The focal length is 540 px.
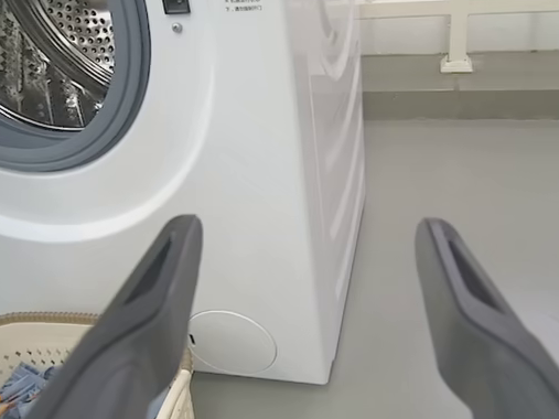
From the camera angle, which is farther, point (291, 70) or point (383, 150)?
point (383, 150)

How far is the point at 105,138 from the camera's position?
1.666 ft

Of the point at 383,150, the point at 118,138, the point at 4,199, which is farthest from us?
the point at 383,150

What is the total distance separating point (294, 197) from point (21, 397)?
38.3 cm

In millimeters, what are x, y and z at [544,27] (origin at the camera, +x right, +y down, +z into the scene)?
(602, -415, 1204)

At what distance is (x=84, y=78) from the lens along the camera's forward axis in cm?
69.5

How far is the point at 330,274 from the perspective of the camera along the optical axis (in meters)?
0.600

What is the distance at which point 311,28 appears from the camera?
454 mm

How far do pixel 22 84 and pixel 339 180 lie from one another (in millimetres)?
387

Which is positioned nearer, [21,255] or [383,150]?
[21,255]

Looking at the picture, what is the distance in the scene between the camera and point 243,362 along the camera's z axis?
631mm

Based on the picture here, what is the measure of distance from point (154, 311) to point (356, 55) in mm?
683

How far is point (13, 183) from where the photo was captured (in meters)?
0.575

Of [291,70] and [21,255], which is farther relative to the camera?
[21,255]

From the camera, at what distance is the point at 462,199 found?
90.8 cm

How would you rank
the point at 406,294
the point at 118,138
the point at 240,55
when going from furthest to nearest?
the point at 406,294
the point at 118,138
the point at 240,55

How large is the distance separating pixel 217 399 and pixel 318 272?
219mm

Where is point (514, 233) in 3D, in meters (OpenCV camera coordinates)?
(0.348, 0.034, 0.826)

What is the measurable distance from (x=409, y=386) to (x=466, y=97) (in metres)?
0.686

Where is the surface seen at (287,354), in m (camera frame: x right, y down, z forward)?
(0.006, 0.151, 0.604)

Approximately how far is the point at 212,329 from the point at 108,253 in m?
0.136

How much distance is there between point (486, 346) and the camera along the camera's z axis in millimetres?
79

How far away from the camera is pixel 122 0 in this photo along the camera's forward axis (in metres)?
0.421
